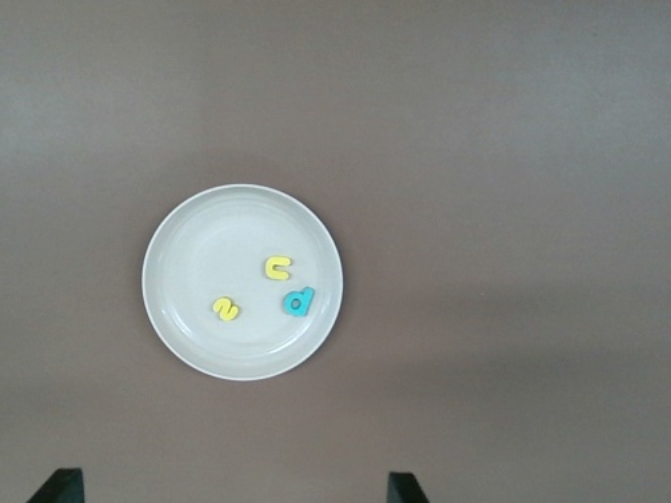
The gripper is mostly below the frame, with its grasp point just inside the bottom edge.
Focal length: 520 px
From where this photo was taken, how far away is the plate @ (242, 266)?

52.8 centimeters.

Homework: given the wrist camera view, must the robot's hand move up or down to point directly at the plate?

Up.

